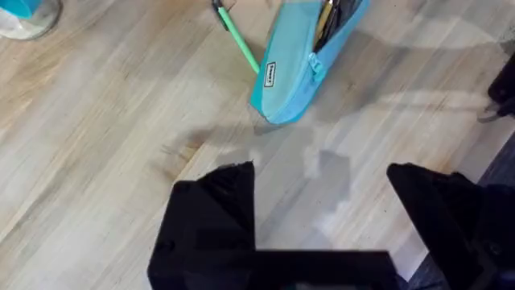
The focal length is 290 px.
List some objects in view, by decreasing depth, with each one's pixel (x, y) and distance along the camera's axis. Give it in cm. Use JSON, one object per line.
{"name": "black plastic object", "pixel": [501, 91], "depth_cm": 43.0}
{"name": "green pen", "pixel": [221, 10], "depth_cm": 42.1}
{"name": "clear glass jar", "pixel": [47, 14], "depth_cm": 40.8}
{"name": "light blue pencil case", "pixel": [290, 76], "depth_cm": 35.6}

